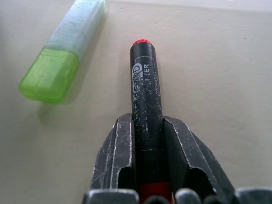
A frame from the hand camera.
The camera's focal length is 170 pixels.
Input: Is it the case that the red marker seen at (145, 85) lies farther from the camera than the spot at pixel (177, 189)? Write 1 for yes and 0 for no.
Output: 1
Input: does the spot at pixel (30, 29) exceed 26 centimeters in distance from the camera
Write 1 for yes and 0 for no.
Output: 0
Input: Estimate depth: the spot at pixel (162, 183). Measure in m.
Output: 0.075 meters from the camera.
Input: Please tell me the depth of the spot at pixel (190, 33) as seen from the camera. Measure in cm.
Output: Depth: 15.3 centimeters.
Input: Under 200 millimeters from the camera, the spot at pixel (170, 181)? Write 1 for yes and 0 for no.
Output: 1
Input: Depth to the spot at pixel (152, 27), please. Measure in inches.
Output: That's 6.1 inches.
